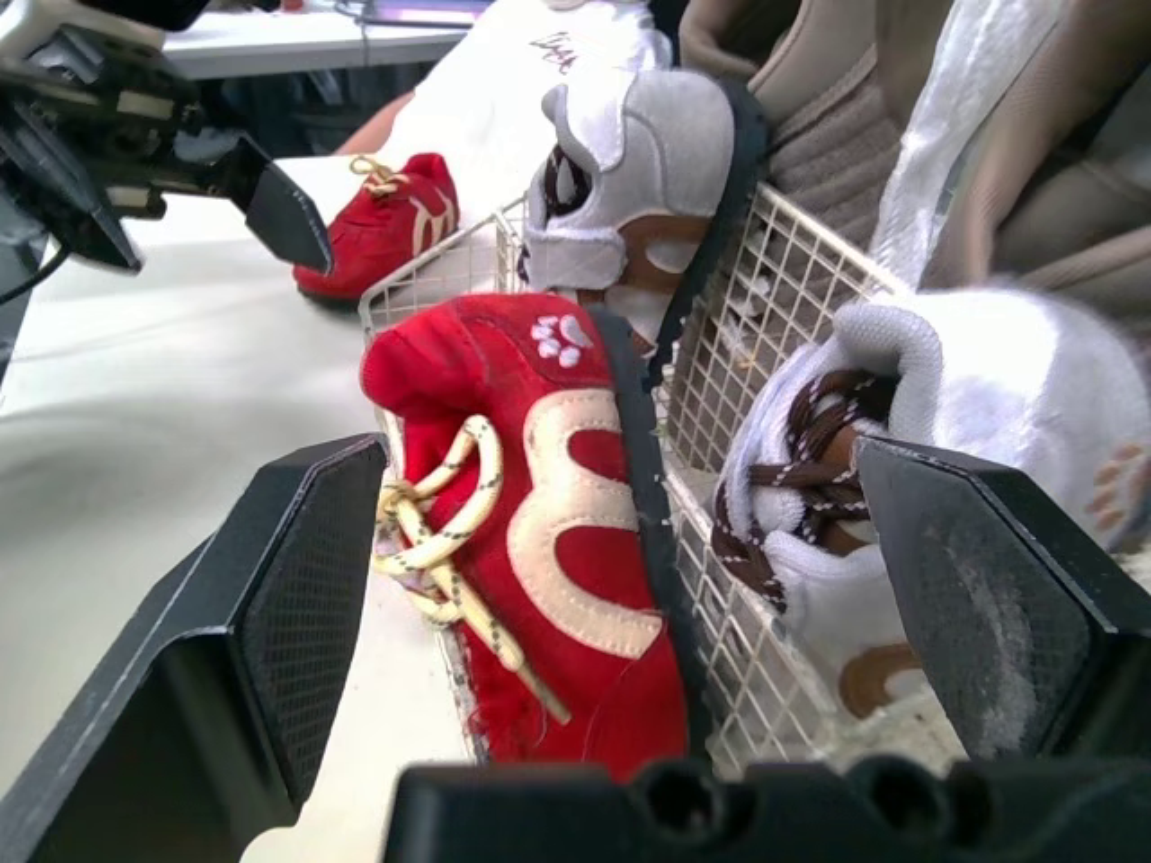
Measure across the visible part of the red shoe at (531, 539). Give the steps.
Physical size ≈ 7.3 cm
Opposite edges: (386, 566), (667, 514)
Size in the image = √((667 - 386)² + (566 - 514)²) = 286 px
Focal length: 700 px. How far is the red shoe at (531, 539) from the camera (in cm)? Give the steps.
Distance from the camera = focal length · physical size / size in the image = 700 · 7.3 / 286 = 17.9 cm
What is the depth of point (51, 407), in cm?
39.6
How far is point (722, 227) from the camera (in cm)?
23.9
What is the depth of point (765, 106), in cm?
23.0
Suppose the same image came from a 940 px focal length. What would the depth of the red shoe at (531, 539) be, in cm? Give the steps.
Distance from the camera = focal length · physical size / size in the image = 940 · 7.3 / 286 = 24.0 cm
